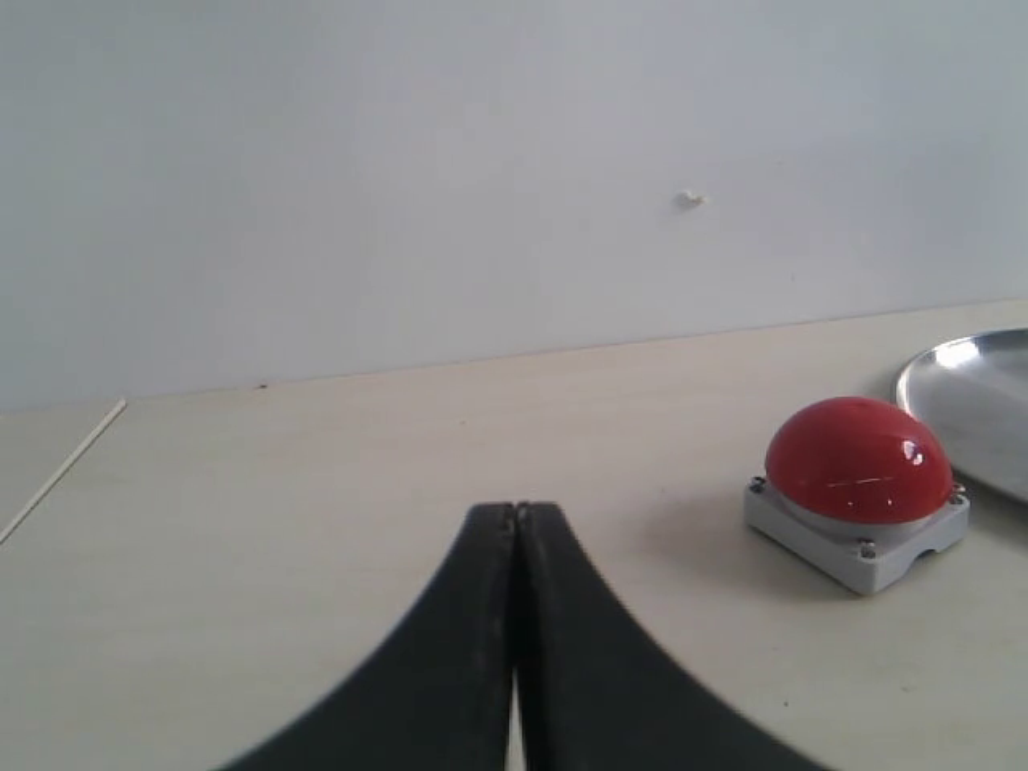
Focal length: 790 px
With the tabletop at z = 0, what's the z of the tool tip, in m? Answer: 0.218
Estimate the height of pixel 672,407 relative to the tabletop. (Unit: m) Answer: 0.000
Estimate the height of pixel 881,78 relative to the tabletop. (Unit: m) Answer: 0.204
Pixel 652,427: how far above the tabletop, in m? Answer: 0.000
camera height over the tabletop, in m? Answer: 0.296
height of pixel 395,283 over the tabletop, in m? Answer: 0.085
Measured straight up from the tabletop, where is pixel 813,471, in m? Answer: 0.055
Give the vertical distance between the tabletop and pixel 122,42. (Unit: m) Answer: 0.296
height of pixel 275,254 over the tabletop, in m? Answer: 0.123
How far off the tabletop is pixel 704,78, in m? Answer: 0.221
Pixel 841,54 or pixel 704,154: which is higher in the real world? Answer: pixel 841,54
